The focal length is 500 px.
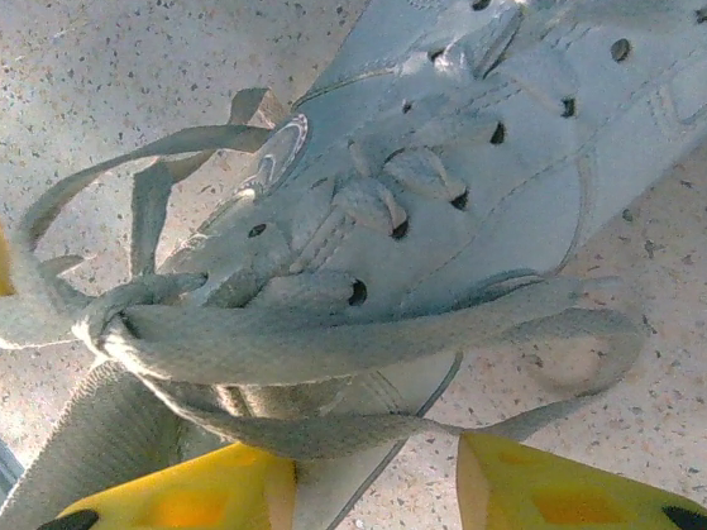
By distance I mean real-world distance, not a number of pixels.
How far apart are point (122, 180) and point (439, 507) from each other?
0.19 metres

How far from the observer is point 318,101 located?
0.399ft

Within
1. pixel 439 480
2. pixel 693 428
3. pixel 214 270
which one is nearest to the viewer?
pixel 214 270

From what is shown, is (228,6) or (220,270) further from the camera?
(228,6)

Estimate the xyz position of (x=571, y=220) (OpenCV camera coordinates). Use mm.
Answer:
(45, -9, 100)

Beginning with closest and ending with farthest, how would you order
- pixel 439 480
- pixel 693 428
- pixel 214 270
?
pixel 214 270 < pixel 693 428 < pixel 439 480

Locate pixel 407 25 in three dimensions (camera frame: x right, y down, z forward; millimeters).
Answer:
(12, -54, 112)

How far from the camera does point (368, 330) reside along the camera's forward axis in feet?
0.26

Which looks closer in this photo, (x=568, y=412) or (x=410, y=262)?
(x=410, y=262)

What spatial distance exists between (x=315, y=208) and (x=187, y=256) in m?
0.03

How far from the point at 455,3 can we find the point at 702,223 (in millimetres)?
99

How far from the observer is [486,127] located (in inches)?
3.41

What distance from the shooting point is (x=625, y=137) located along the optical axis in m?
0.09

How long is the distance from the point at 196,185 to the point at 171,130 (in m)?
0.03

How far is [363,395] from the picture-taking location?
3.54 inches

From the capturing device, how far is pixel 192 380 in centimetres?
7.2

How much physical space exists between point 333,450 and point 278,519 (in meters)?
0.01

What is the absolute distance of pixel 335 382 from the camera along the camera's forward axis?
0.08m

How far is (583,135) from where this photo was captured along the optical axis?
91 mm

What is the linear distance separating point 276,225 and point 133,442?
0.203 feet

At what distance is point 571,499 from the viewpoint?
7.0 centimetres

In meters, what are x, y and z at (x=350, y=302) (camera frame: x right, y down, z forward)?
(0.000, 0.006, 0.082)

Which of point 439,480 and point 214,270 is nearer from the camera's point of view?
point 214,270
